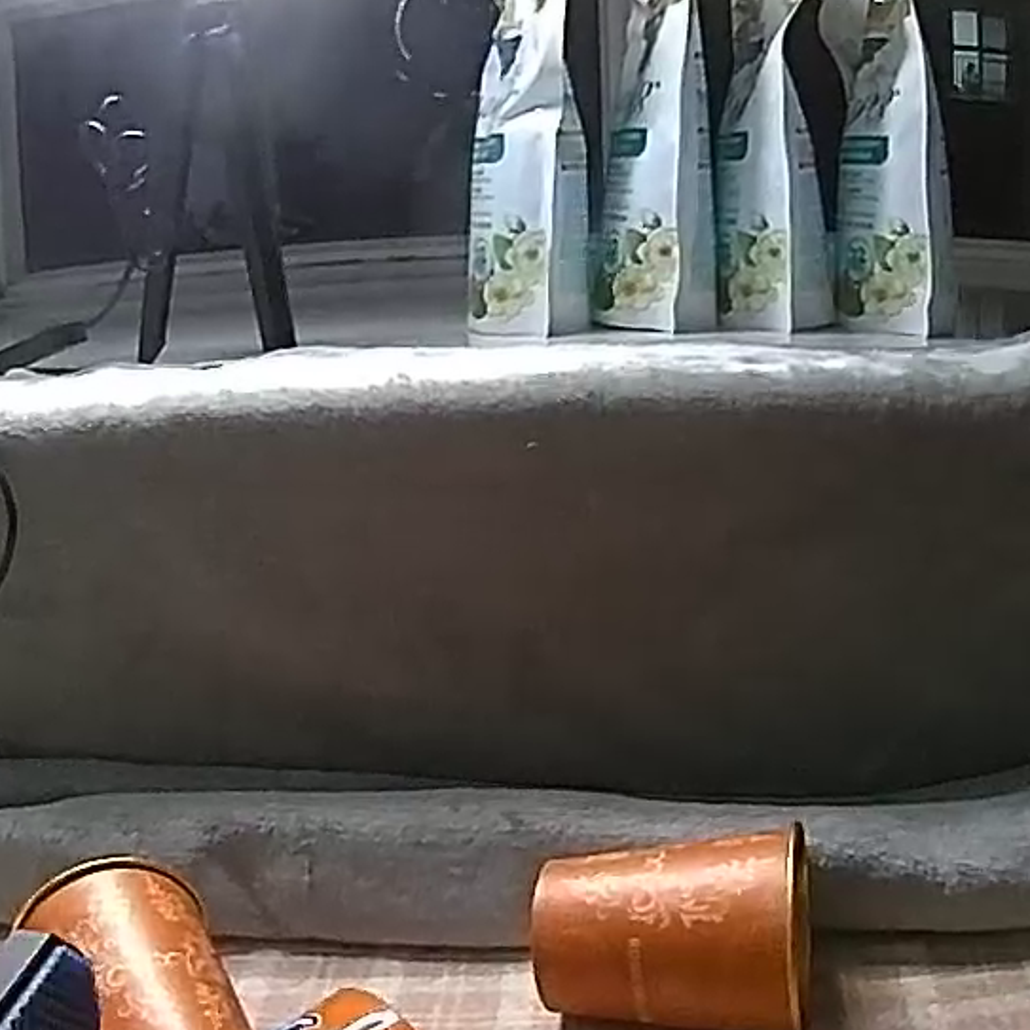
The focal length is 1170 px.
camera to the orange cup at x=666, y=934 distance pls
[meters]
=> 0.34 meters
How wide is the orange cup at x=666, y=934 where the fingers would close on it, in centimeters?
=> 6 centimeters
